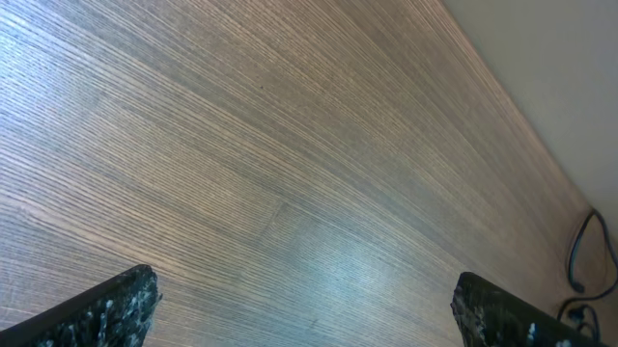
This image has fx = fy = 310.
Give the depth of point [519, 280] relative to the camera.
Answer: 50.0 centimeters.
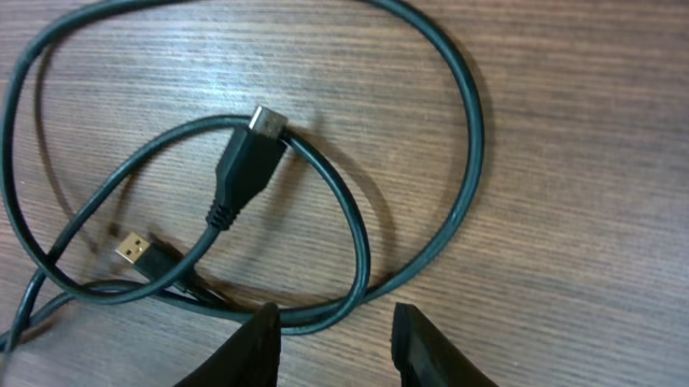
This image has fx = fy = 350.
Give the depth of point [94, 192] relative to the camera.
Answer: 18.5 centimeters.
